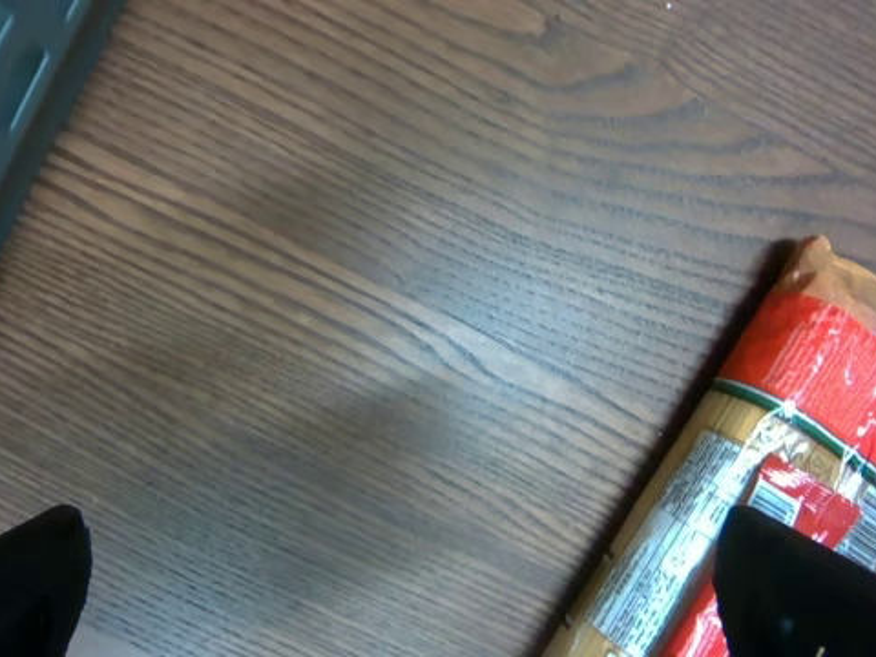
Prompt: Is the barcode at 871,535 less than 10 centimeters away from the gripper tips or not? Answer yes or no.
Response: No

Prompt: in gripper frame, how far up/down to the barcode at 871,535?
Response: 8.5 centimeters down

